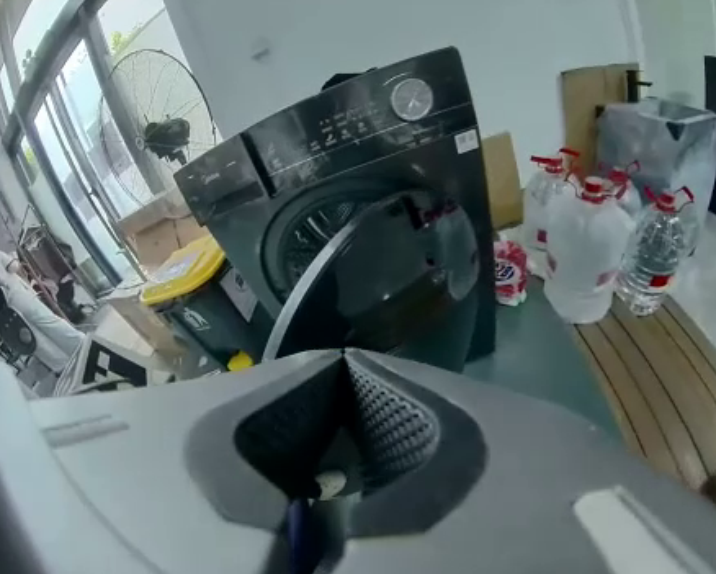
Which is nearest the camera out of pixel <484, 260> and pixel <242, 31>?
Pixel <484, 260> is nearer.
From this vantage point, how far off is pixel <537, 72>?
Looks like 73.6 centimeters.
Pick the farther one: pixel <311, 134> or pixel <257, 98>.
Pixel <257, 98> is more distant.
